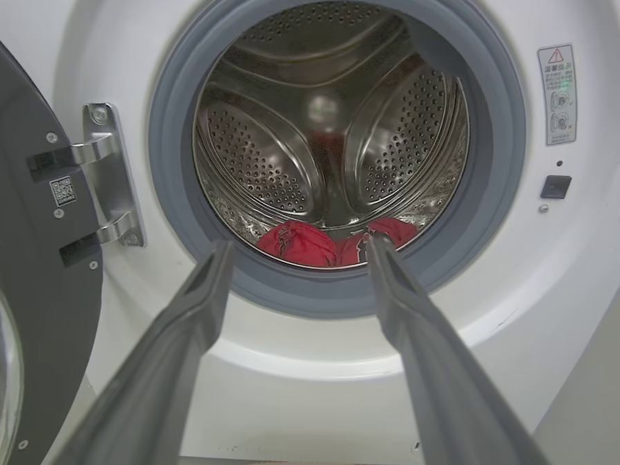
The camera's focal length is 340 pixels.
which one is more distant point (43, 345) or point (325, 204) point (325, 204)
Guess how far point (67, 37) is from the lens. about 25.2 cm
Range to point (122, 71)? about 27.6 cm
